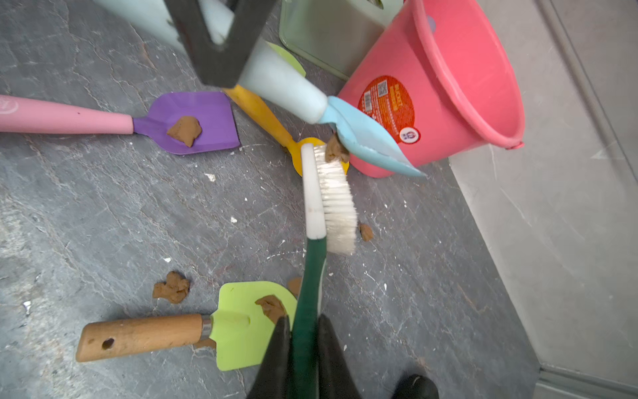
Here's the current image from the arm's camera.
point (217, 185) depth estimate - 10.0 inches
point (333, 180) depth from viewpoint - 5.2 inches
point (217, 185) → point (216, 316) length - 5.0 inches
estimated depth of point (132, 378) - 7.3 inches
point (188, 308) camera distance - 8.5 inches
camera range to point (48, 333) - 6.6 inches
